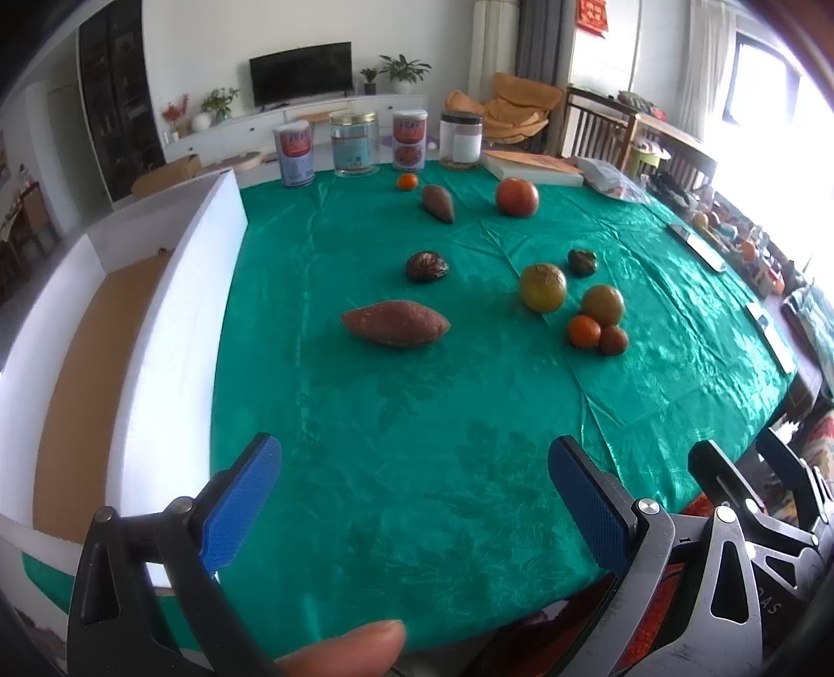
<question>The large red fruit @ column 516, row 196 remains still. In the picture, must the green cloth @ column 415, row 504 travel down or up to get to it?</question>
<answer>up</answer>
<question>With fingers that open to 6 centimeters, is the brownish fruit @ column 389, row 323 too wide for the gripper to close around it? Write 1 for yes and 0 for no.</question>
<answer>0</answer>
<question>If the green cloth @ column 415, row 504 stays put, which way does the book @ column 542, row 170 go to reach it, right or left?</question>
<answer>left</answer>
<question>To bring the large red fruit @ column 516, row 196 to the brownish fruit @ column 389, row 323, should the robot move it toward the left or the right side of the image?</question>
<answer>left</answer>
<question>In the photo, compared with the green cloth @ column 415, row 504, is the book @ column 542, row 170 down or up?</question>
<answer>up</answer>
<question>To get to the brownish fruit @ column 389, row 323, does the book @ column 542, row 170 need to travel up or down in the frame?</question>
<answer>down</answer>
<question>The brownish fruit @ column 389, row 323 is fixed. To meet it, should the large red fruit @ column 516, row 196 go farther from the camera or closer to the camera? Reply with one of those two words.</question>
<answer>closer</answer>
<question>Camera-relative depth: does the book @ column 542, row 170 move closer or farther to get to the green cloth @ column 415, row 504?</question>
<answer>closer</answer>
